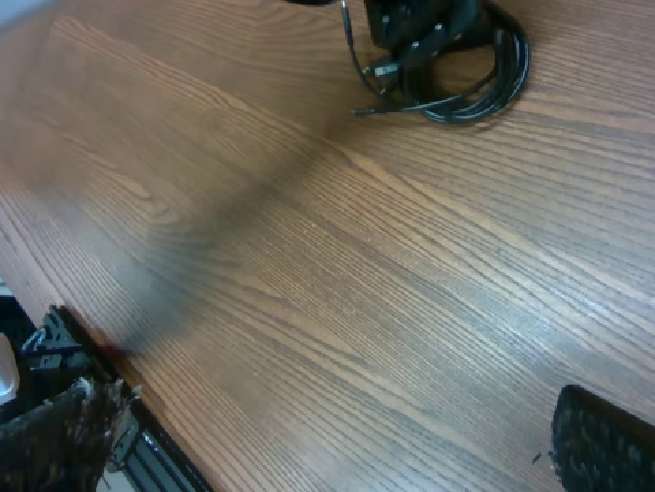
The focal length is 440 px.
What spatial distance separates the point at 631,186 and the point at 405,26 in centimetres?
20.5

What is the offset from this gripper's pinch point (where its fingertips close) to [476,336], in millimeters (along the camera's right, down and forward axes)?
(119, 40, 262)

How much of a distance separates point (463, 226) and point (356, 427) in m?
0.20

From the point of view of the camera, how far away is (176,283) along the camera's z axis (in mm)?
533

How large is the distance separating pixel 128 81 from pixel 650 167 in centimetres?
65.9

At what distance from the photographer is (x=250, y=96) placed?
1.740ft

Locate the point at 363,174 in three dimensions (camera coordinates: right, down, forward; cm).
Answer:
(3.6, -7.1, 43.5)

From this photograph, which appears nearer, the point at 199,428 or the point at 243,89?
the point at 199,428

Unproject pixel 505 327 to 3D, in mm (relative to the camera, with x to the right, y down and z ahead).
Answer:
(142, 65, 348)

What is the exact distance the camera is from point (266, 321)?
1.509ft

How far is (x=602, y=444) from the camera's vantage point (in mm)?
76

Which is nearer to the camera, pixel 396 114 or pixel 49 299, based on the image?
pixel 396 114

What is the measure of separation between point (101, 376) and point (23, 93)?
1.917 ft

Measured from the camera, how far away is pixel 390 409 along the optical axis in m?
0.38

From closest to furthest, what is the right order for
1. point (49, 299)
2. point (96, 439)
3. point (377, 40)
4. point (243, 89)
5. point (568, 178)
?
point (96, 439) < point (377, 40) < point (568, 178) < point (243, 89) < point (49, 299)

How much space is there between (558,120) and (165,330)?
1.523 feet

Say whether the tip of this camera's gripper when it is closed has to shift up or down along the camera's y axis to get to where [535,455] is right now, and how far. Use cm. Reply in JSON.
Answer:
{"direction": "down", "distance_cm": 12.1}

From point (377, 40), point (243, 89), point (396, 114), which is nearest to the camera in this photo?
point (377, 40)

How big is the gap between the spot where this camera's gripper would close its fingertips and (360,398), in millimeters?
318

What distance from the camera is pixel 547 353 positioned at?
32.9cm

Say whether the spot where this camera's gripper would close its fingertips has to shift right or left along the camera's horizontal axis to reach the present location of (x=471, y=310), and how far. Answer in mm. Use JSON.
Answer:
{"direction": "right", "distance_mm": 117}

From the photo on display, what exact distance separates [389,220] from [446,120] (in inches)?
4.08

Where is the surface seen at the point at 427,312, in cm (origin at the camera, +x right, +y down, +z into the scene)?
(8.7, 5.7, 38.0)

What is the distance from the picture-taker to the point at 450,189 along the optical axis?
0.39 m

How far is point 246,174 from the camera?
51.1 centimetres

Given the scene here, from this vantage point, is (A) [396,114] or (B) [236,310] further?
(B) [236,310]

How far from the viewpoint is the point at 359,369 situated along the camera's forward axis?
0.40m
